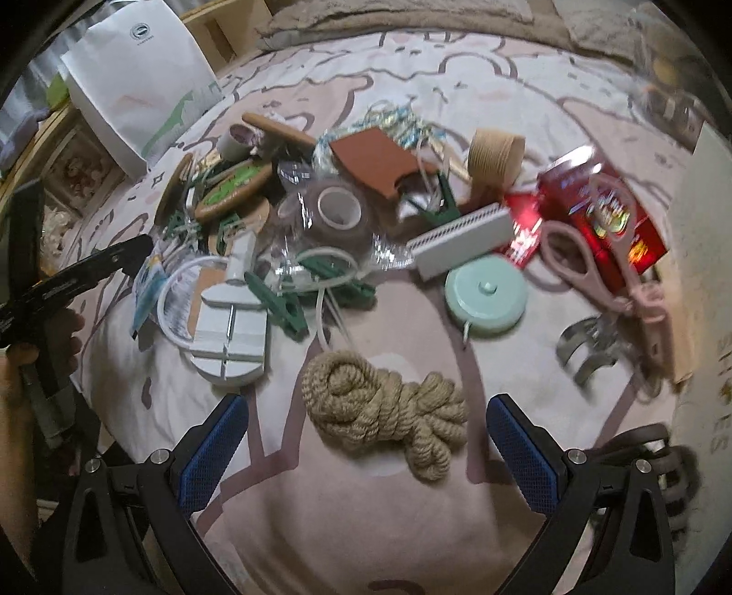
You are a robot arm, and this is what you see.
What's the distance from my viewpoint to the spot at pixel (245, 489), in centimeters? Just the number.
13.5
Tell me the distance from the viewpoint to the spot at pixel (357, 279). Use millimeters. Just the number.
169
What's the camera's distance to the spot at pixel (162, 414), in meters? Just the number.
0.170
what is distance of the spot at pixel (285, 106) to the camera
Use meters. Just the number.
0.353
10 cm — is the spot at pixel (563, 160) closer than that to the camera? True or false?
false
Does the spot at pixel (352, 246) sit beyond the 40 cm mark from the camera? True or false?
false
